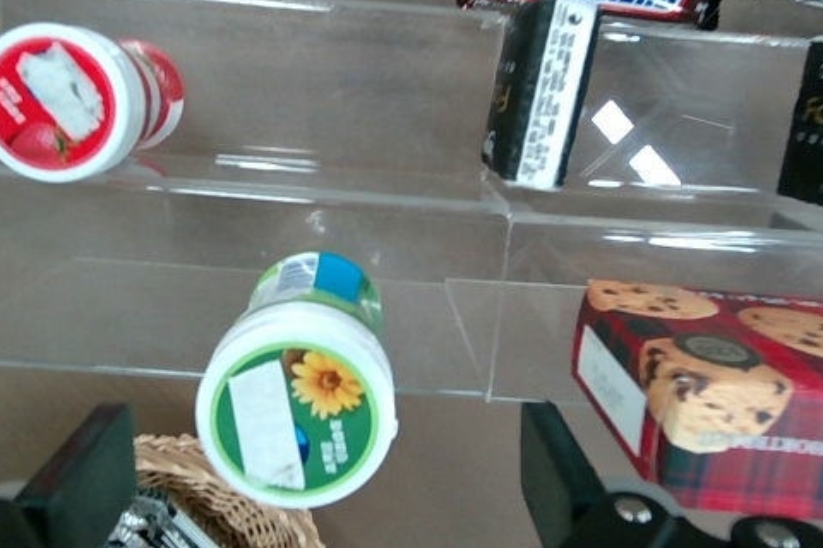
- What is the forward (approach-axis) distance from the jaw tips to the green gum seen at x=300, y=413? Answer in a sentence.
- The along-axis distance from the fingertips to the green gum seen at x=300, y=413 works out to 2.1 cm.
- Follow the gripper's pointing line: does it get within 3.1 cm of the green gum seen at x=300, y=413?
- yes
